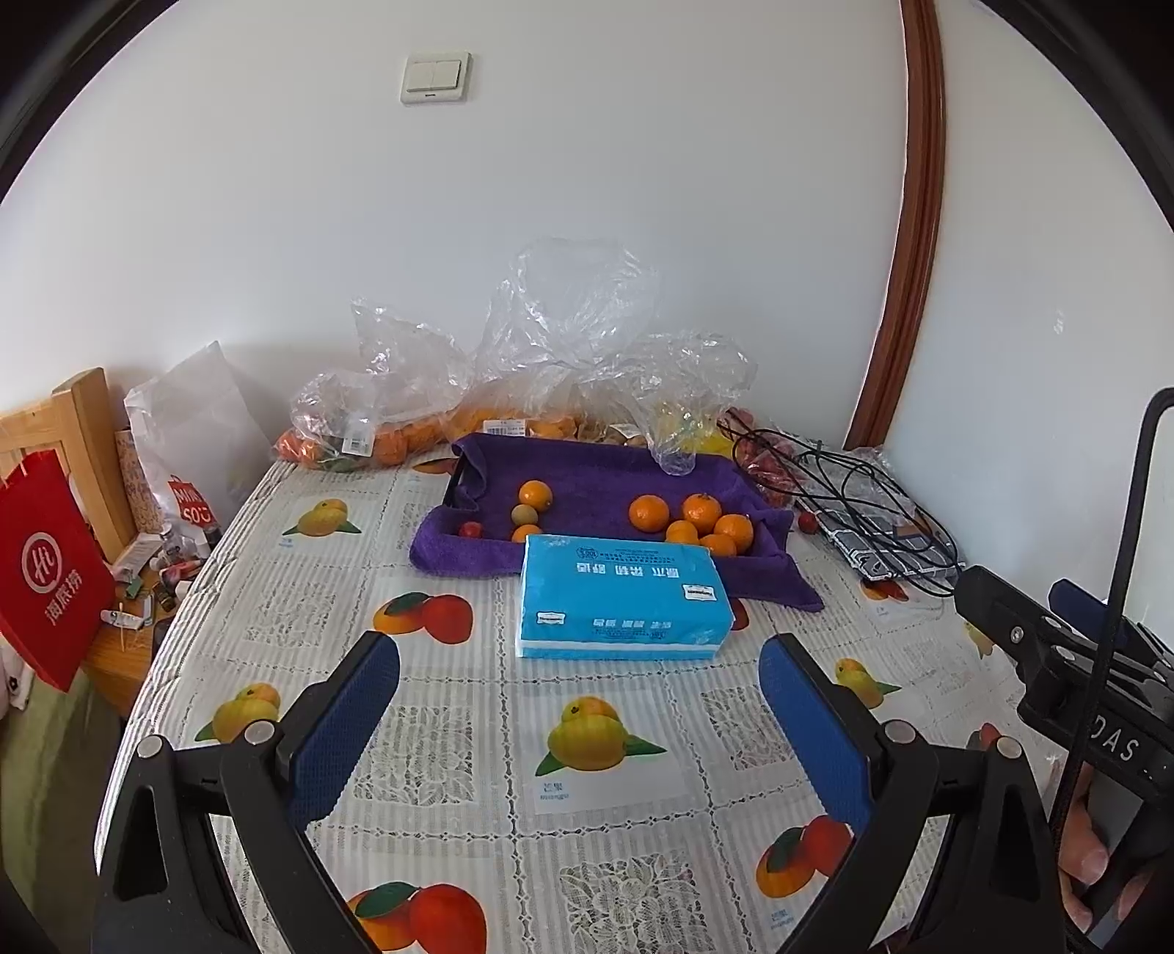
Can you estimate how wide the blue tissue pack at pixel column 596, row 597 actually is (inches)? 3.7 in wide.
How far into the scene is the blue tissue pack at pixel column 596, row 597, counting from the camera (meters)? I'd say 0.310 m.
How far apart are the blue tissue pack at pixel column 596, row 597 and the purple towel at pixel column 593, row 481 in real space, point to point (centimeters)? They're about 25.3 cm apart.
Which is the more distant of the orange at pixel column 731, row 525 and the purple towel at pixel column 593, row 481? Looks like the purple towel.
